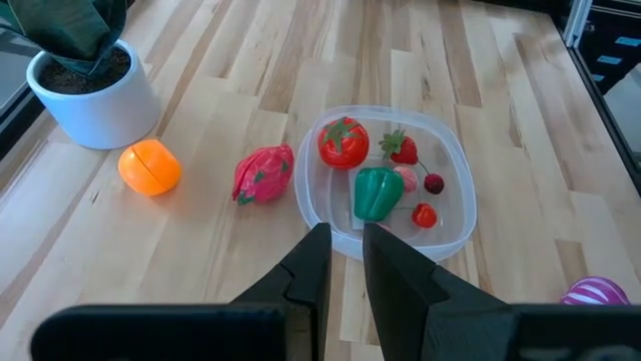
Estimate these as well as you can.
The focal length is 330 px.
If something is placed just right of the green toy pepper at (379, 181) in the picture, is it on the side of the green toy pepper at (379, 181) that faces the pink fruit at (265, 169)?
Answer:
no
Is it true or false that the orange toy fruit at (147, 163) lies on the side of the green toy pepper at (379, 181) opposite the right?
Answer:
true
Which way does the orange toy fruit at (147, 163) slide in the picture if it's pulled toward the pink fruit at (265, 169), right or left?
Answer:
right
